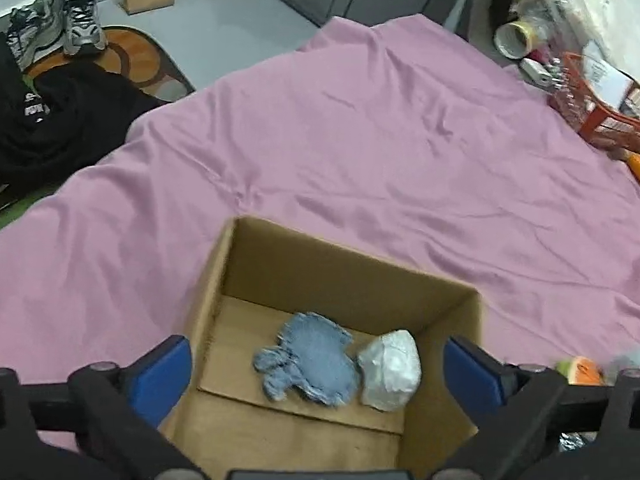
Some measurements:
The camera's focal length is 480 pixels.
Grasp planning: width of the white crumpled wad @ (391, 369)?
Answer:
I'd say 3.7 cm.
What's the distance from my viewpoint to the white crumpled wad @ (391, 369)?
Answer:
Its depth is about 28.3 cm.
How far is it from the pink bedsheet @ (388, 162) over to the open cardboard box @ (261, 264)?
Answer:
Just about 19.0 cm.
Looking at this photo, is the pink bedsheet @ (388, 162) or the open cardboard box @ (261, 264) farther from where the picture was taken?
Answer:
The farther one is the pink bedsheet.
